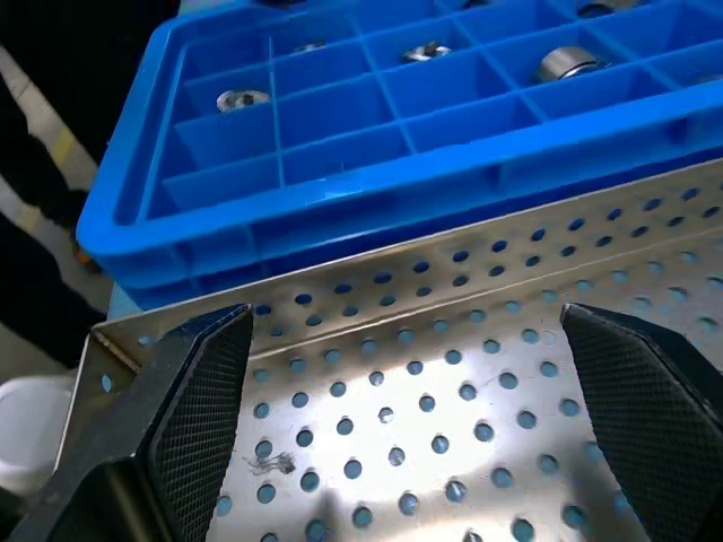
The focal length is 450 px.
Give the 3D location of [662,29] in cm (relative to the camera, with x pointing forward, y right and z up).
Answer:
(24.2, 17.0, 13.3)

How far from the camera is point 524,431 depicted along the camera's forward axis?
148 millimetres

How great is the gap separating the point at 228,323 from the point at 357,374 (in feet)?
0.301

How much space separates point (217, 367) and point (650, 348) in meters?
0.074

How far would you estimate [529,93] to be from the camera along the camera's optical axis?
20.1 centimetres

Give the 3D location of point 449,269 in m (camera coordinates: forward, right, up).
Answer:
(0.168, 0.036, 0.001)

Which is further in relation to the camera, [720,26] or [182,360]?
[720,26]

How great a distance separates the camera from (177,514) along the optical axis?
0.203 ft

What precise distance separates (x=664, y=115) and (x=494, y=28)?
15.1 cm

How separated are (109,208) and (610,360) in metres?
0.171

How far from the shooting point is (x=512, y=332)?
0.172 m

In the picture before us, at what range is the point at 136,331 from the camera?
0.158m

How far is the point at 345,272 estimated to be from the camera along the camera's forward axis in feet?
0.516

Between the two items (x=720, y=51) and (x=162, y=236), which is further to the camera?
(x=720, y=51)

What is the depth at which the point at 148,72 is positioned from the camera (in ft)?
0.839

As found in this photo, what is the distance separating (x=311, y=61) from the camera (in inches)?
10.49

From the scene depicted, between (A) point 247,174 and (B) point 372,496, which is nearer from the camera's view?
(B) point 372,496

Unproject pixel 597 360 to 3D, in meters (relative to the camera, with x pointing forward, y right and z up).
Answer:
(0.089, 0.049, -0.018)

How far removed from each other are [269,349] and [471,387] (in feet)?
0.262

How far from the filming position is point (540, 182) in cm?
16.2

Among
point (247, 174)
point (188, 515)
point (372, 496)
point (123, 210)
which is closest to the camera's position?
point (188, 515)

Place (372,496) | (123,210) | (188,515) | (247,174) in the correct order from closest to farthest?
(188,515)
(372,496)
(123,210)
(247,174)
